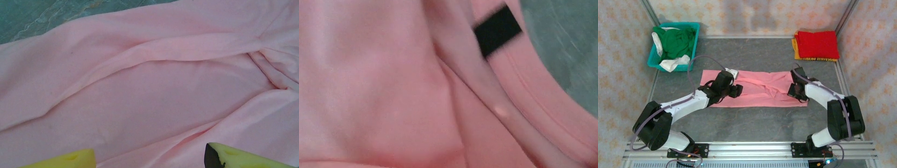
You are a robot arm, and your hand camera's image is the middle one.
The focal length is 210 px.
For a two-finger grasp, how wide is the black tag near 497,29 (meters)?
About 0.021 meters
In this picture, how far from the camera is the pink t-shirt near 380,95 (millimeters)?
About 107 millimeters
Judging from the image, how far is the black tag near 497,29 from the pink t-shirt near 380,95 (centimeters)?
About 6.7 centimeters
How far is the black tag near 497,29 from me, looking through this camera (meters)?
About 0.103 meters
